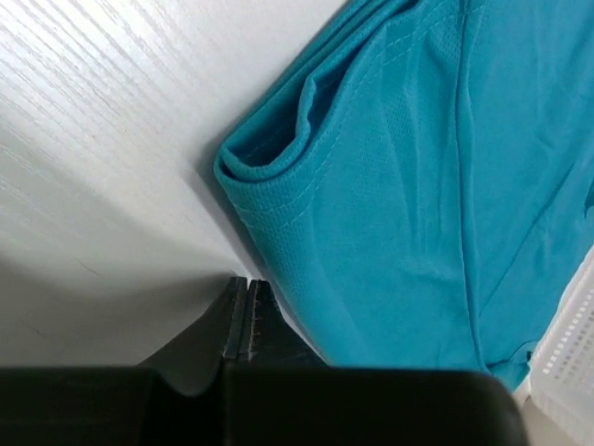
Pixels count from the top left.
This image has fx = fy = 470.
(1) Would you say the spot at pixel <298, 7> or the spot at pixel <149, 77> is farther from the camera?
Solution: spot at pixel <298, 7>
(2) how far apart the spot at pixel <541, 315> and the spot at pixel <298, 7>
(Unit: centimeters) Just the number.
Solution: 52.3
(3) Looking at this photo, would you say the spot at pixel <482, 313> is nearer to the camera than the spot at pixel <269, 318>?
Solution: no
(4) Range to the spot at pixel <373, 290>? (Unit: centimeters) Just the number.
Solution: 21.7
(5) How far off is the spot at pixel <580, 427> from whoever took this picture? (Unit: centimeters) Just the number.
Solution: 62.8
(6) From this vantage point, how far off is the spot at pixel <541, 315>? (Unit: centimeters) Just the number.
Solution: 54.0
